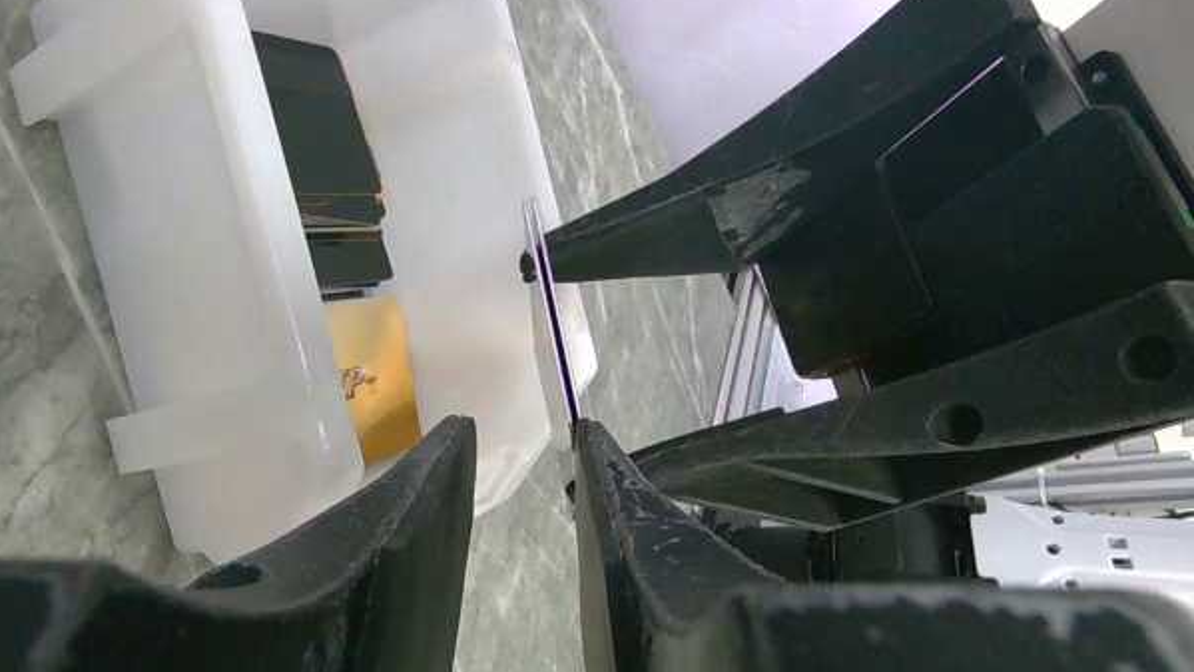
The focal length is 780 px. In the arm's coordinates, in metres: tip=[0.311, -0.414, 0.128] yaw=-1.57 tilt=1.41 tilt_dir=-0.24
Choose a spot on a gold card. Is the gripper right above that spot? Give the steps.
Gold card: at (367, 328)
Going straight down, the gripper lands at: (189, 509)
Offset right in the image ≈ 0.045 m
Offset up in the image ≈ 0.069 m
Image right, in the arm's axes = (cos(yaw), sin(yaw)) = (cos(-1.57), sin(-1.57)) = (0.001, -1.000)
Image up, in the arm's axes = (-sin(yaw), cos(yaw)) = (1.000, 0.001)
Move = offset right × image right + offset up × image up = 0.045 × (0.001, -1.000) + 0.069 × (1.000, 0.001) = (0.069, -0.045) m
Goal = tip + move = (0.311, -0.414) + (0.069, -0.045) = (0.380, -0.459) m
Length of the move = √(0.069² + (-0.045)²) = 0.082 m
Lined up (within 0.02 m)? 0.082 ≥ 0.02, so no
